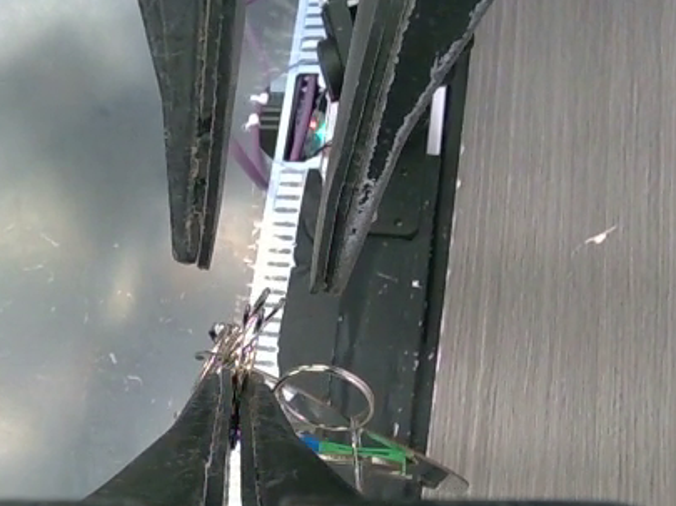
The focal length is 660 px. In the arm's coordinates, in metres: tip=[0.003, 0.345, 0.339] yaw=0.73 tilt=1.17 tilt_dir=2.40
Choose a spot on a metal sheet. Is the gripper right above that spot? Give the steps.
Metal sheet: pixel (39, 334)
Going straight down, the gripper lands at: (345, 470)
Error right in the picture ~ -0.242 m
Error up in the picture ~ 0.106 m
Picture right, in the arm's axes = (cos(yaw), sin(yaw)) = (cos(0.73), sin(0.73)) = (0.745, 0.667)
Picture up, in the arm's axes = (-sin(yaw), cos(yaw)) = (-0.667, 0.745)
Move = error right * picture right + error up * picture up = -0.242 * (0.745, 0.667) + 0.106 * (-0.667, 0.745) = (-0.251, -0.082) m
Goal = tip + move = (0.003, 0.345) + (-0.251, -0.082) = (-0.248, 0.263) m
Length of the move = sqrt((-0.251)**2 + (-0.082)**2) = 0.264 m
Lined up (within 0.02 m)? 0.264 >= 0.02, so no
